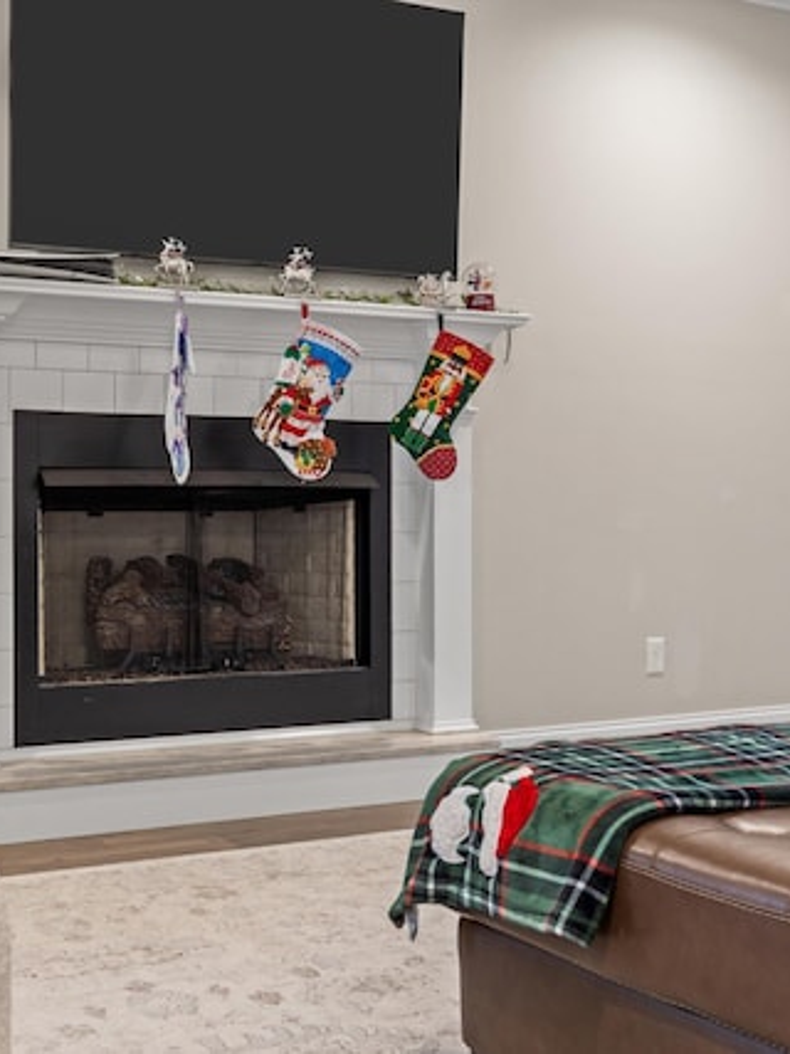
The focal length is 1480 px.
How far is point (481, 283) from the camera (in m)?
4.621
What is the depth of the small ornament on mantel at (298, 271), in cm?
437.5
